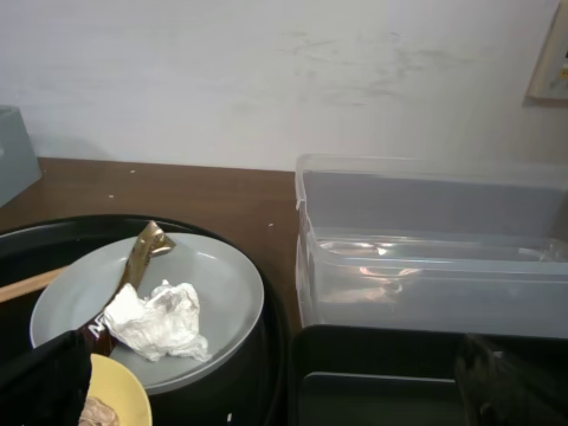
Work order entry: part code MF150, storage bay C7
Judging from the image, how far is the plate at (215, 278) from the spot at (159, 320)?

~3.1 inches

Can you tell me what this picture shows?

On a dark brown table against a pale wall, a round black tray holds a grey dish with a crumpled white tissue and a wrapper, a yellow dish sits in front, and a clear plastic container and a black bin stand to the right.

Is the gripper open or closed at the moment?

The gripper is open, with its dark fingers spread wide apart.

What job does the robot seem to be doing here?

Clearing or sorting used tableware and trash

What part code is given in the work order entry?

The part code is MF150.

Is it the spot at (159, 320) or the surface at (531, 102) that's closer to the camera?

The spot at (159, 320)

